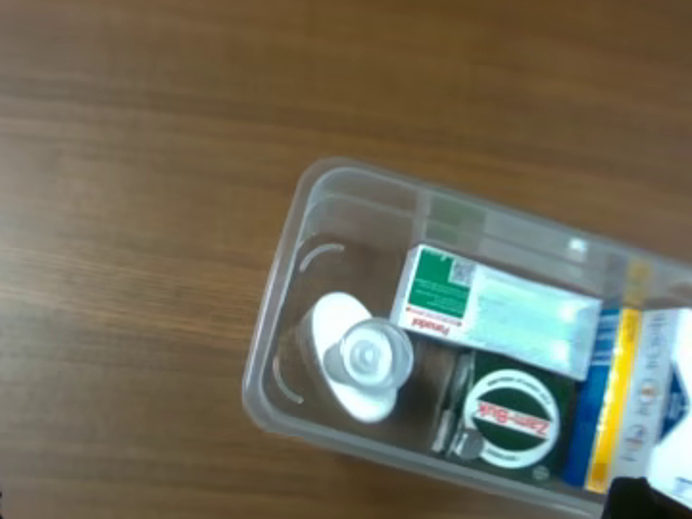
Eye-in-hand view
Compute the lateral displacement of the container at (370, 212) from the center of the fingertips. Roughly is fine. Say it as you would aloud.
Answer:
Right: four centimetres
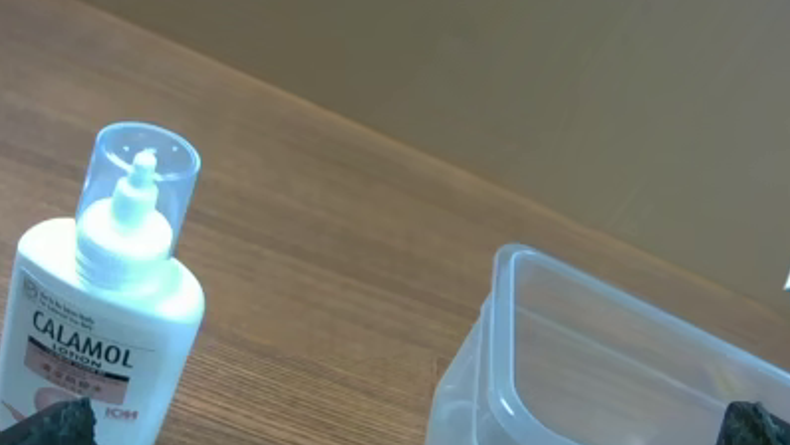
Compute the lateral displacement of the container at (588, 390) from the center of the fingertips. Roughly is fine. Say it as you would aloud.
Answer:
Right: ten centimetres
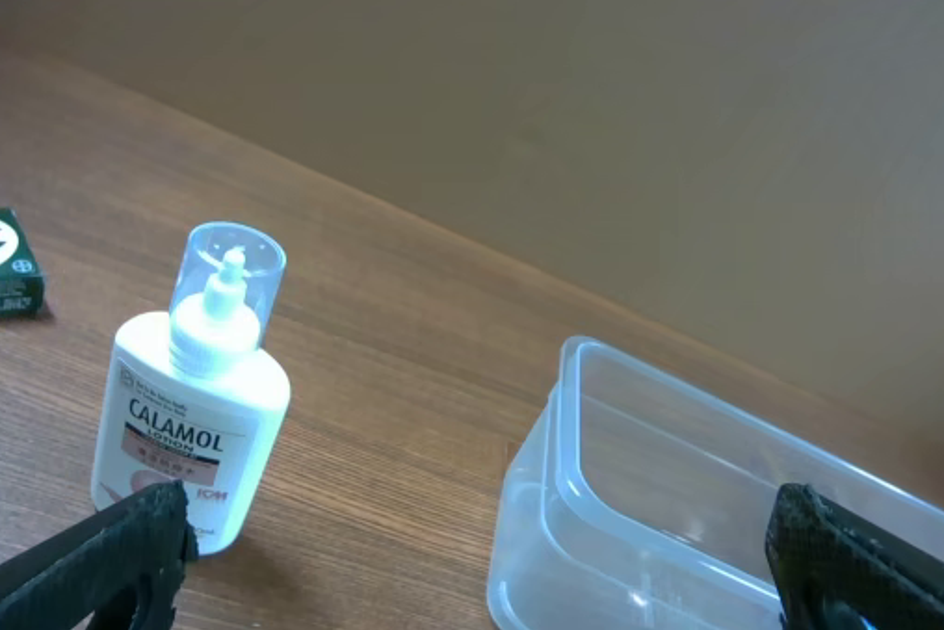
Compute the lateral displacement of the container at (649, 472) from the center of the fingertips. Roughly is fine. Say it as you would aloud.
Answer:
Right: ten centimetres
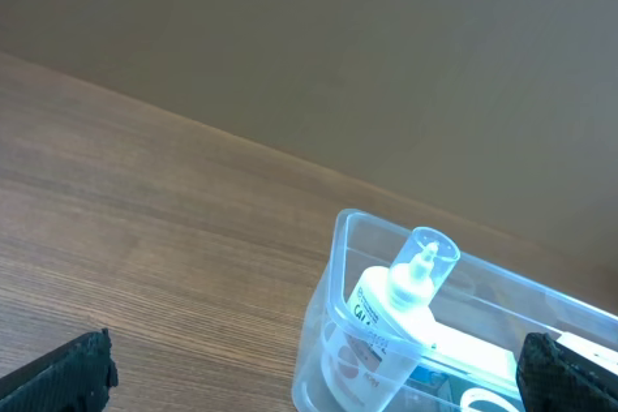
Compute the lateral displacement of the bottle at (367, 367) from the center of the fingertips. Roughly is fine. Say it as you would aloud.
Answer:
Right: three centimetres
